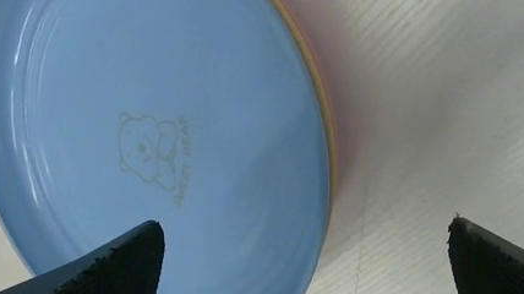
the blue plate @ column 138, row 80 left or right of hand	left
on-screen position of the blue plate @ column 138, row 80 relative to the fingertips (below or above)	above
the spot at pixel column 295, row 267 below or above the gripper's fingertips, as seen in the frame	below
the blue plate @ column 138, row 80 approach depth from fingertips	7.9 cm
